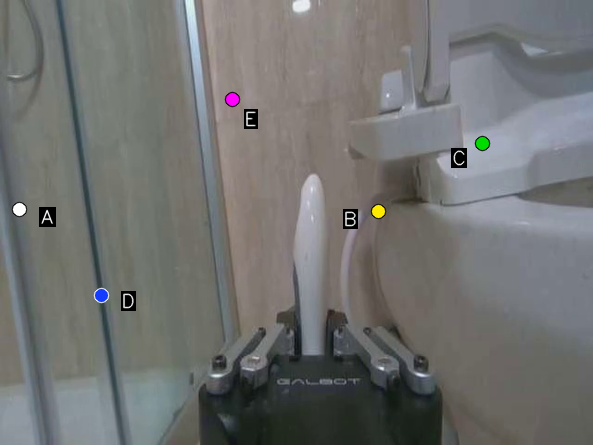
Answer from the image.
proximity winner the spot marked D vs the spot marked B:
the spot marked D
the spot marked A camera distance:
31.9 cm
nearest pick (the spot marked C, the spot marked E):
the spot marked C
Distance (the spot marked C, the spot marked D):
52.9 cm
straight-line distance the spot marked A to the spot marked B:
47.9 cm
